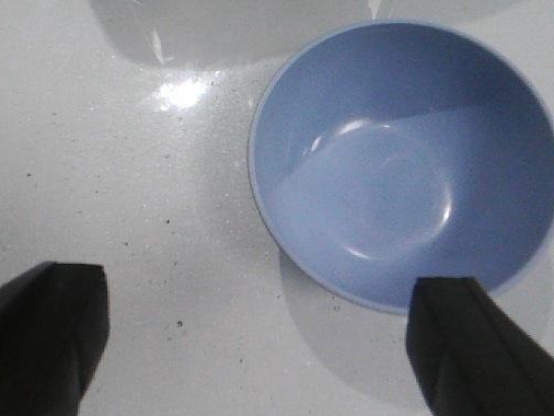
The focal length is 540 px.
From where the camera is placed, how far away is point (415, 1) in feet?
1.052

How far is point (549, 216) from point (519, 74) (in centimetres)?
6.6

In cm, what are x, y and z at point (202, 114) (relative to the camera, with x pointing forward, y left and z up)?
(30.0, 4.2, 5.3)

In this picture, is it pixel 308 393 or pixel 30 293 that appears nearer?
pixel 30 293

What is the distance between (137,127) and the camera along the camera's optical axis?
0.298 metres

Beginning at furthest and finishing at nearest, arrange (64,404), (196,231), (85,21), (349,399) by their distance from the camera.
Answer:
(85,21), (196,231), (349,399), (64,404)

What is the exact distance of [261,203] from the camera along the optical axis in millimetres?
224

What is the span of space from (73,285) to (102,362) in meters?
0.181

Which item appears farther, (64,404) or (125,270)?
(125,270)

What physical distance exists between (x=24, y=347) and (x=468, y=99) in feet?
0.796

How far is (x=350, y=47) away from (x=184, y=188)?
113 mm

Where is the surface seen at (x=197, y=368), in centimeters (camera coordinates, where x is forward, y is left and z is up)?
(26.2, 3.8, -7.7)

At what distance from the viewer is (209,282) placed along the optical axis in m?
0.274

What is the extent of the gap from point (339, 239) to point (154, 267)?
3.80 inches

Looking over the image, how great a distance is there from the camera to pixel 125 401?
0.258 m

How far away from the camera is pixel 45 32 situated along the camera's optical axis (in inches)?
12.44

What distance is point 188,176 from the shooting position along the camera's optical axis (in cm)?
29.0

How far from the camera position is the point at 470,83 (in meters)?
0.264

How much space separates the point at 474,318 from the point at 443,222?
0.645 feet

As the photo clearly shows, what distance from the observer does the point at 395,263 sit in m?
0.276

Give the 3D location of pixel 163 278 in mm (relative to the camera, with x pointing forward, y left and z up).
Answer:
(274, 58, -36)

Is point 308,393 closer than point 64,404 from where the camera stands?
No

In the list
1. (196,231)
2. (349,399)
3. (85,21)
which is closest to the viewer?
(349,399)
